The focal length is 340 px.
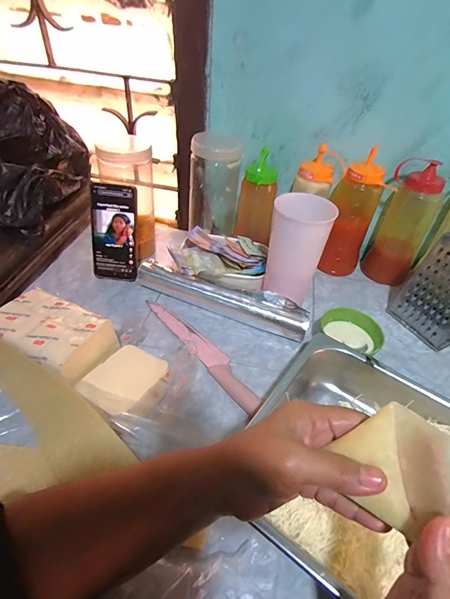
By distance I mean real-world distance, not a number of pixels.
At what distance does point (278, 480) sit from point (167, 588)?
17.7 cm

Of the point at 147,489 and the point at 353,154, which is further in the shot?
the point at 353,154

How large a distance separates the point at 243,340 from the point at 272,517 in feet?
0.839

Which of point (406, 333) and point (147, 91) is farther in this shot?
point (147, 91)

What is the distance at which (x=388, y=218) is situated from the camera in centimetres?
62.9

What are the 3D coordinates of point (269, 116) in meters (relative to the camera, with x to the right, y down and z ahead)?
(0.079, -0.327, 0.599)

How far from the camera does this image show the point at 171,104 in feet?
2.272

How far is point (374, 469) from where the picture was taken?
8.14 inches

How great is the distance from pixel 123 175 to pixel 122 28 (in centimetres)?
25.8

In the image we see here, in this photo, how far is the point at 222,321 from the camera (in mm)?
567

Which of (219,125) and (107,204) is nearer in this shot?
(107,204)

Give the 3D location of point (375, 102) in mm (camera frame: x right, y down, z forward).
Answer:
(245, -321, 545)

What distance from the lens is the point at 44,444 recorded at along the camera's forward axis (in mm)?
387

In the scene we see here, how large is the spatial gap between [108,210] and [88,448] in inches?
14.73

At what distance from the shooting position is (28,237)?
539 mm

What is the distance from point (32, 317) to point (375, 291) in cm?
59.0

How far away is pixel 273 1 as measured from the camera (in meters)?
0.492

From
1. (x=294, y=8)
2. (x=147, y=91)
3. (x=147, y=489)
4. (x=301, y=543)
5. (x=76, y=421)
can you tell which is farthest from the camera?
(x=147, y=91)

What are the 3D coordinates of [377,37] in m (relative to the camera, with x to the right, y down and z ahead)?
(0.223, -0.384, 0.492)

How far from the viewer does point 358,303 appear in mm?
626

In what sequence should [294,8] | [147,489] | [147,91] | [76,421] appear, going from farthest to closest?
[147,91] → [294,8] → [76,421] → [147,489]

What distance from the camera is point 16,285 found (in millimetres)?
556

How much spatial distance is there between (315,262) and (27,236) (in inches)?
17.99
